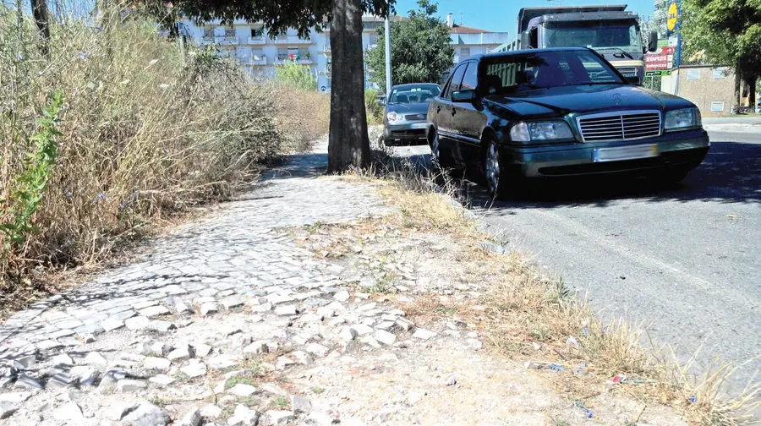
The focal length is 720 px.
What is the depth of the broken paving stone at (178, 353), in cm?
309.2
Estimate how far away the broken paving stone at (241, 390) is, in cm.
275.9
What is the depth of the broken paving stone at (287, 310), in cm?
369.5
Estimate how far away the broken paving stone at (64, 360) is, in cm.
300.6
